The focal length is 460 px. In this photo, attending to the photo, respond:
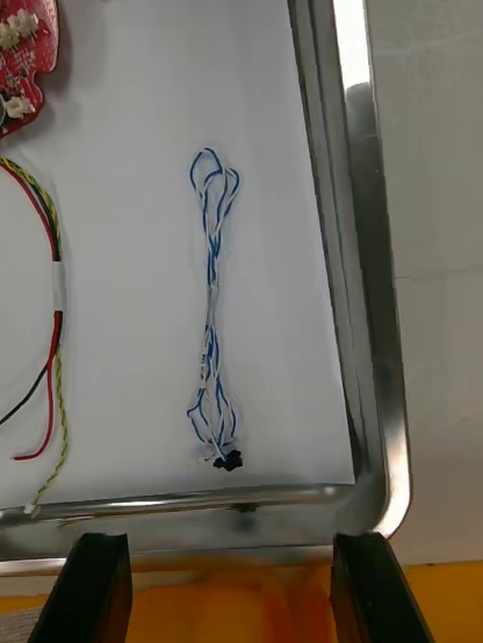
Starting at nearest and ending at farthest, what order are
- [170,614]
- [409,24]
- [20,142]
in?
[409,24] → [20,142] → [170,614]

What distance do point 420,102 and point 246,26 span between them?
0.078 metres

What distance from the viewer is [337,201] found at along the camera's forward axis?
19.1 centimetres

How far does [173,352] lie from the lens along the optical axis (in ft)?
0.734

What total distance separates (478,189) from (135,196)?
0.489ft

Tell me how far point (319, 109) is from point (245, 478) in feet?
0.583

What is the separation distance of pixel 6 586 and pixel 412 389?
26.8 cm

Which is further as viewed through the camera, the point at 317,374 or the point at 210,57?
the point at 317,374

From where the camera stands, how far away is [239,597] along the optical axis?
24.0 centimetres

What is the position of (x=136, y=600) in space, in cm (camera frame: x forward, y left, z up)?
(25.3, 5.9, -15.7)

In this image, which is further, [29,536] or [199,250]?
[29,536]

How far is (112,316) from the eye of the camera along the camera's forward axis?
0.730 feet

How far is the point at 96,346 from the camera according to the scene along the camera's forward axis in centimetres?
22.7

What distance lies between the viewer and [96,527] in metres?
0.239

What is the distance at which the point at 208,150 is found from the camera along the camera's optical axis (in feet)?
0.651

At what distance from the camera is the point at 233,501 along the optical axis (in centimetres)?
23.4

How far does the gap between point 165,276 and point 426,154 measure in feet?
0.411

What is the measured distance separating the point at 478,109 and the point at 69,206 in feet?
0.596

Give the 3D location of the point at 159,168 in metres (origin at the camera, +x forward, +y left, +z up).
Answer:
(0.203, 0.036, 0.068)

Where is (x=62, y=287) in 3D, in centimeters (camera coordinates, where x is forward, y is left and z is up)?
(22.1, 8.7, 1.7)

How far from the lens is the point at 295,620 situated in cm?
23.0

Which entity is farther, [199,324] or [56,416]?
[56,416]

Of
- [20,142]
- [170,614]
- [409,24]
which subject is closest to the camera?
[409,24]
